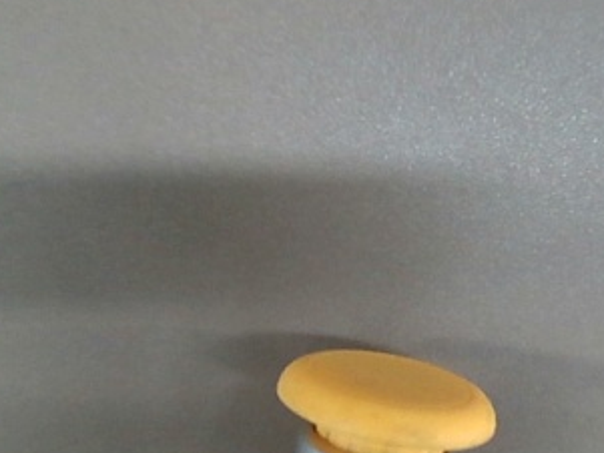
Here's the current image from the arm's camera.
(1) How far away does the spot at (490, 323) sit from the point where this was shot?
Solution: About 6.6 in
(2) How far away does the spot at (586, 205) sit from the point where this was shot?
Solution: About 6.5 in
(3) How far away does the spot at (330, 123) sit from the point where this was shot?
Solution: About 6.6 in
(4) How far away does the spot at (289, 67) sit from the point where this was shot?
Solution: About 6.6 in
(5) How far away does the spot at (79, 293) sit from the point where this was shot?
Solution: About 6.8 in
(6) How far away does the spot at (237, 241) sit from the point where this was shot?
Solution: About 6.7 in
